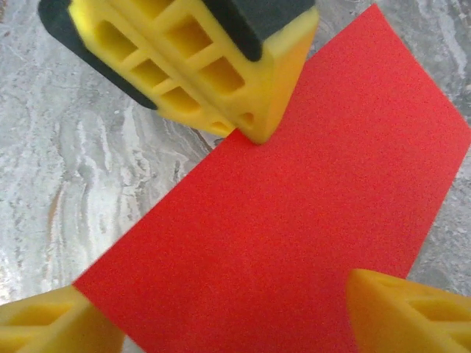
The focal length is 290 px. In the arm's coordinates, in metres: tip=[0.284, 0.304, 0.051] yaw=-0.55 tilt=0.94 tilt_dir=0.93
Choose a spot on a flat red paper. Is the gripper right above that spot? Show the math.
Flat red paper: pixel (294, 220)
Where the gripper would land: (239, 285)
Gap right in the picture ≈ 0.017 m
Gap up in the picture ≈ 0.020 m
Picture right, in the arm's axes = (cos(yaw), sin(yaw)) = (cos(-0.55), sin(-0.55)) = (0.853, -0.523)
Picture up, in the arm's axes = (-sin(yaw), cos(yaw)) = (0.523, 0.853)
Move = gap right × picture right + gap up × picture up = 0.017 × (0.853, -0.523) + 0.020 × (0.523, 0.853) = (0.025, 0.008) m
Target = tip + move = (0.284, 0.304) + (0.025, 0.008) = (0.309, 0.312) m
Length of the move = √(0.025² + 0.008²) = 0.026 m
Lined up (within 0.02 m)? 0.026 ≥ 0.02, so no
